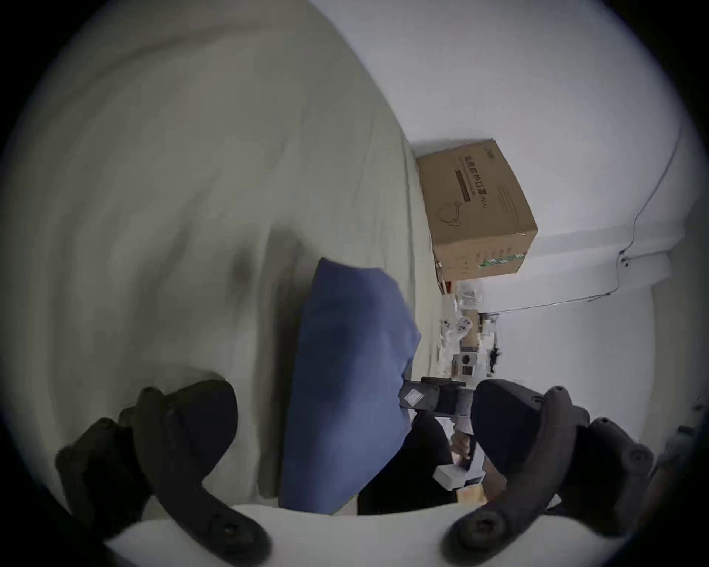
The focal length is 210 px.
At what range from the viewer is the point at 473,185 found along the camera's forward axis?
841 millimetres

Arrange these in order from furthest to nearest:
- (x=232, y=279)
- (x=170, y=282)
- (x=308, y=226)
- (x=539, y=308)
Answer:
(x=539, y=308)
(x=308, y=226)
(x=232, y=279)
(x=170, y=282)

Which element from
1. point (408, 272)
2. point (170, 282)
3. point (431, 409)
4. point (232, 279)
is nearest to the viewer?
point (170, 282)

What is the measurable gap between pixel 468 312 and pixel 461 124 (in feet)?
4.490

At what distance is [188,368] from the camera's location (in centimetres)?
6.3

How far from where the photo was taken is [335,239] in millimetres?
177

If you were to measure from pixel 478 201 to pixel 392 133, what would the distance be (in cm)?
52.5

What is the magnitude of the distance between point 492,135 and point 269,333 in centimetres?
135.6

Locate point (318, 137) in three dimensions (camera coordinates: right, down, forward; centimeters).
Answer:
(-3.6, -14.6, 17.3)

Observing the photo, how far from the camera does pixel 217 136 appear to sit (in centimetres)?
8.1

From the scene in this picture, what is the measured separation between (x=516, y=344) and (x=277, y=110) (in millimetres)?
3161

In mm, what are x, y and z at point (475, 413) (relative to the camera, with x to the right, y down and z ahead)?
(53, 57, 72)

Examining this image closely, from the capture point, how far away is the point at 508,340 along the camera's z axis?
7.396ft

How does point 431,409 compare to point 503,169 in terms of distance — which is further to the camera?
point 503,169

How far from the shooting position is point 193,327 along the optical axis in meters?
0.069

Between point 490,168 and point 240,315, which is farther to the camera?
point 490,168

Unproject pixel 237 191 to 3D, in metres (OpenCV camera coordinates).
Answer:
(-0.063, -0.050, 0.095)

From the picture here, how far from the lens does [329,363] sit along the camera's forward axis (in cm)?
8.7

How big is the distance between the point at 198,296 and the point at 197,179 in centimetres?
5.6

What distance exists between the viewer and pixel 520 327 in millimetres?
2211

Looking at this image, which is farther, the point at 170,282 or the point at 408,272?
the point at 408,272

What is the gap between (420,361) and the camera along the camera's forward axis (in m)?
0.414

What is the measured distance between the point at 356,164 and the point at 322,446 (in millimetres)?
287
